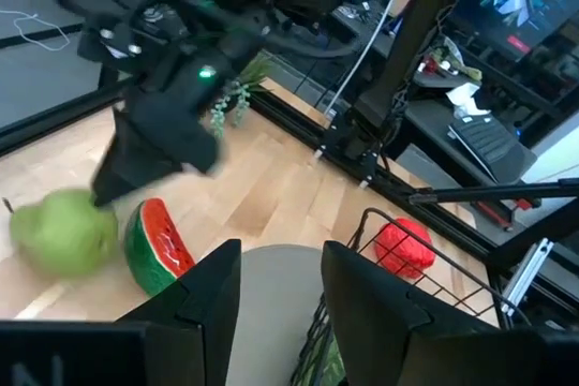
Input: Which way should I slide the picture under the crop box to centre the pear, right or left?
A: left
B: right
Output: B
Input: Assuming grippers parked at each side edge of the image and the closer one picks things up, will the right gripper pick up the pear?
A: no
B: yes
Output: A
